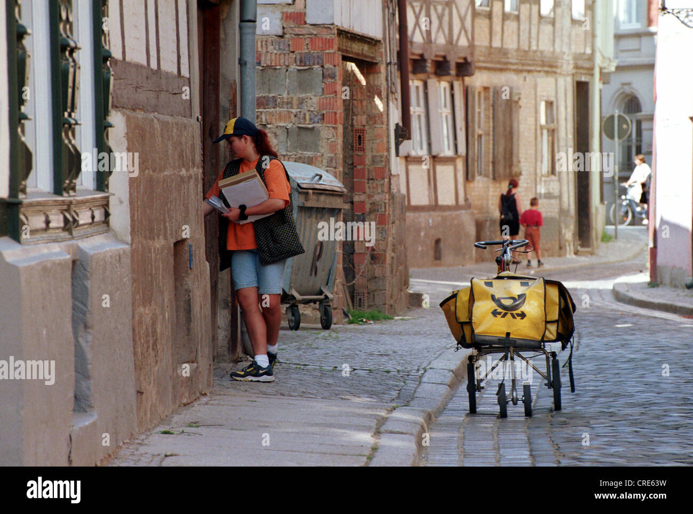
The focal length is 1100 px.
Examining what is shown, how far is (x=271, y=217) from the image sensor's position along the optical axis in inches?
299

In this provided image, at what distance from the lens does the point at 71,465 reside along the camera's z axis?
4.76m

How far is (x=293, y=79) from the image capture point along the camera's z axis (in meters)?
12.3

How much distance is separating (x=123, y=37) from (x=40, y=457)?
251cm

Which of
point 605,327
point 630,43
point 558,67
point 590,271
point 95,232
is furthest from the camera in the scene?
point 630,43

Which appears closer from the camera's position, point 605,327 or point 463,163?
point 605,327

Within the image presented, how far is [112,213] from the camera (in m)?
5.70

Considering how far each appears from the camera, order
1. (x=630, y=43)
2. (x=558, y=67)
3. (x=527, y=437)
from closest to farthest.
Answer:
1. (x=527, y=437)
2. (x=558, y=67)
3. (x=630, y=43)

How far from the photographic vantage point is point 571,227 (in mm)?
29188

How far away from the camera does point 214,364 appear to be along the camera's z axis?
28.6 ft

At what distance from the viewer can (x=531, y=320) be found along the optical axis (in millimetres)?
6945

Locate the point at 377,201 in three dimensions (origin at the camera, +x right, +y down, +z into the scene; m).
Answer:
(0.38, -0.70, 13.87)

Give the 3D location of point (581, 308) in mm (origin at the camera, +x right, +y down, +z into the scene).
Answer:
(3282, 717, 15398)

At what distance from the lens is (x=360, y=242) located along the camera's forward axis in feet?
45.7

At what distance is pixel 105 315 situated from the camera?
17.3 feet

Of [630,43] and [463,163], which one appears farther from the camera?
[630,43]

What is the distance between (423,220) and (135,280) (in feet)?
61.3

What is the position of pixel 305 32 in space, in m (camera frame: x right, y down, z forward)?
(-0.45, -2.49, 12.26)

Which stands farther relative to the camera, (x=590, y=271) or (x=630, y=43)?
(x=630, y=43)

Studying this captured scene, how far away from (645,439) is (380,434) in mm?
1516

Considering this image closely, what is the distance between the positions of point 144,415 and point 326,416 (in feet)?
3.92

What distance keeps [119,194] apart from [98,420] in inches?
48.4
